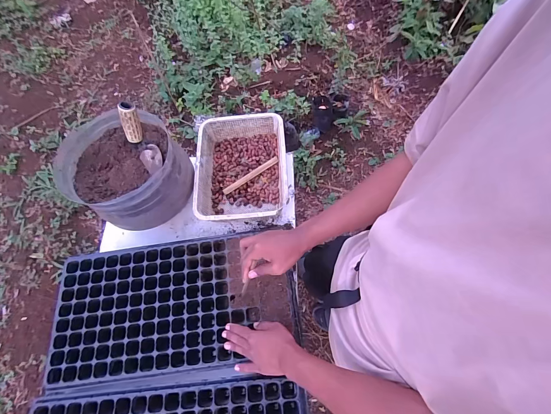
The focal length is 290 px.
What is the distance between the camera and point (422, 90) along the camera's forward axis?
5.695 feet

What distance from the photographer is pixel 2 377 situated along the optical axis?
1312mm

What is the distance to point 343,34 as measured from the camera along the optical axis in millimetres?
1985

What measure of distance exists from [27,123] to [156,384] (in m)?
2.026

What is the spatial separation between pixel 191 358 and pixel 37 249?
4.288 feet

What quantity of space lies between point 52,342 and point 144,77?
1885 millimetres

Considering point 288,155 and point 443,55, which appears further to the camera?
point 443,55

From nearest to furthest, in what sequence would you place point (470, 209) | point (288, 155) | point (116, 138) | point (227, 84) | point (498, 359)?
point (498, 359) → point (470, 209) → point (116, 138) → point (288, 155) → point (227, 84)

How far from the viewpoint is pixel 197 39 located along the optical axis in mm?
1843

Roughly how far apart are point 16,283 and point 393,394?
176.7cm

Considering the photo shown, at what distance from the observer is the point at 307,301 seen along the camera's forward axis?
131.5 centimetres

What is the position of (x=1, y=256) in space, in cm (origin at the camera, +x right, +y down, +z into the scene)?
(-143.9, 25.7, 150.5)

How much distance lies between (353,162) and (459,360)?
1.402 meters

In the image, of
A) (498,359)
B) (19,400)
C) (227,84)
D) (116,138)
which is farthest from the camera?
(227,84)

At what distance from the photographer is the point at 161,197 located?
63.3cm

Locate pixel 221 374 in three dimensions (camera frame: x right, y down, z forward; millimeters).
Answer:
(-106, 330, 564)

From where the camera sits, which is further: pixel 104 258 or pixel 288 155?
pixel 288 155

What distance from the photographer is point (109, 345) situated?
23.59 inches

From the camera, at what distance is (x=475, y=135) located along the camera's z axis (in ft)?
0.754

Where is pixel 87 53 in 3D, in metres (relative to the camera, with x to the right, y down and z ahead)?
(-1.401, -1.145, 2.140)

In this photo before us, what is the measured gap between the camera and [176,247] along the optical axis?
2.214ft

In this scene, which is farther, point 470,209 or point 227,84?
point 227,84

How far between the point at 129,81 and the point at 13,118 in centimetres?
75.1
